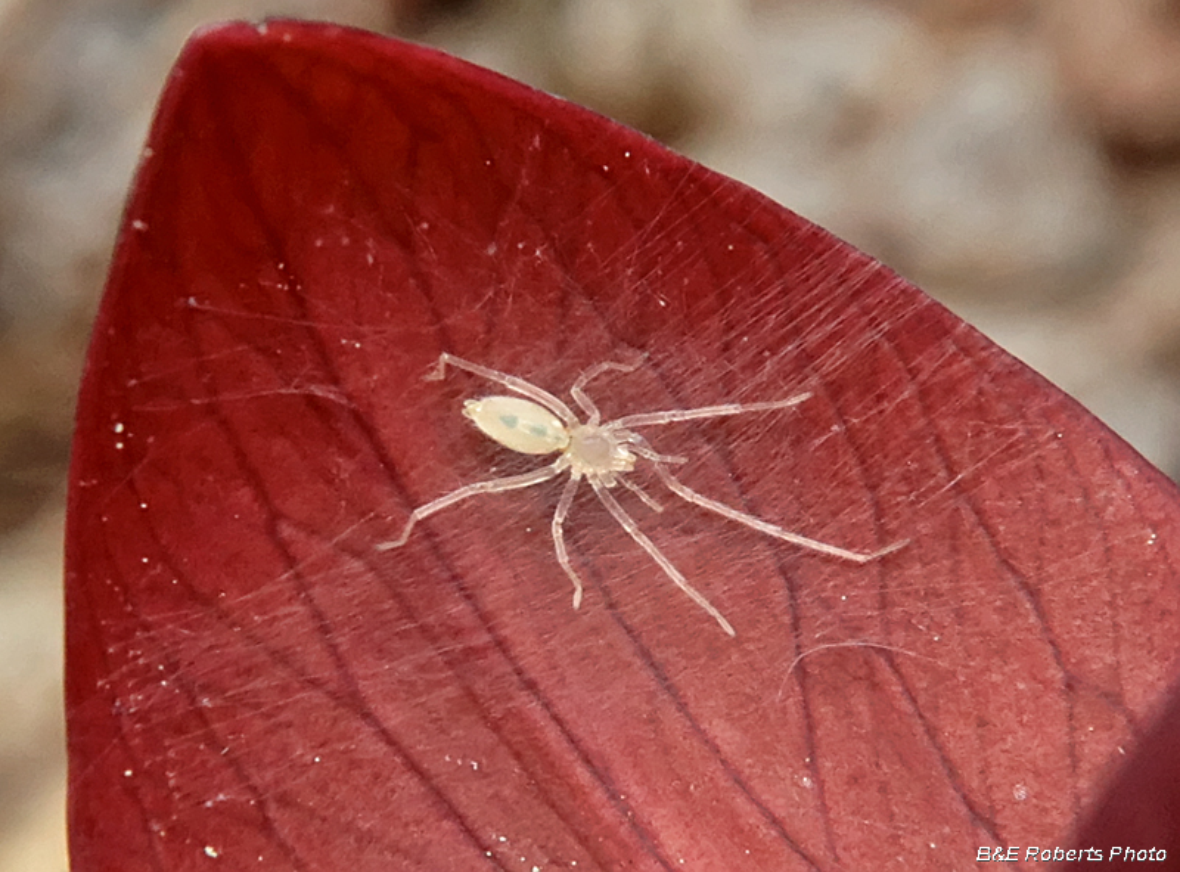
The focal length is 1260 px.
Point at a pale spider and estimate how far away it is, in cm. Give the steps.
Position in the image: (599, 462)
Endpoints: (427, 378), (900, 546)
Apparent span = √((900 − 427)² + (546 − 378)²) = 502 px
Physical span ≈ 1.3 cm
Distance = focal length × physical span / apparent span = 1260 × 1.3 / 502 = 3.3 cm
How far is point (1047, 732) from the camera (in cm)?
3.0
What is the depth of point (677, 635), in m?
0.030
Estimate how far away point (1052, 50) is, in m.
0.038
